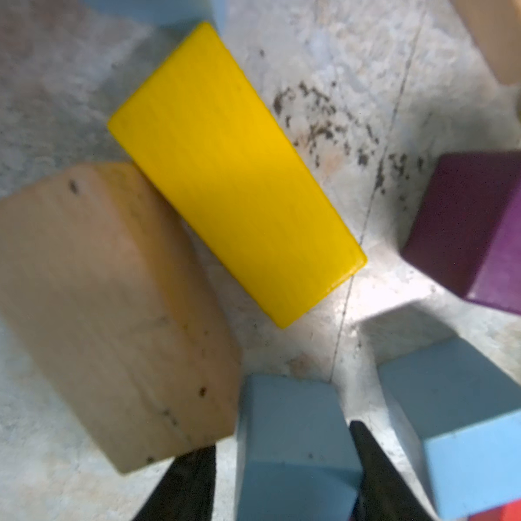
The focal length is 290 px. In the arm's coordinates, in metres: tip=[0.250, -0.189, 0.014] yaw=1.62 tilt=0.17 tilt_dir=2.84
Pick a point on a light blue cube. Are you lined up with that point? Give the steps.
Light blue cube: pixel (292, 419)
Where the gripper would land: (280, 430)
Error right in the image ≈ 0.003 m
Error up in the image ≈ 0.014 m
Image right, in the arm's axes = (cos(yaw), sin(yaw)) = (cos(1.62), sin(1.62)) = (-0.049, 0.999)
Image up, in the arm's axes = (-sin(yaw), cos(yaw)) = (-0.999, -0.049)
Move = error right × image right + error up × image up = 0.003 × (-0.049, 0.999) + 0.014 × (-0.999, -0.049) = (-0.014, 0.002) m
New position = tip + move = (0.250, -0.189) + (-0.014, 0.002) = (0.236, -0.187) m
Length of the move = √((-0.014)² + 0.002²) = 0.014 m
Lined up (within 0.02 m)? 0.014 < 0.02, so yes
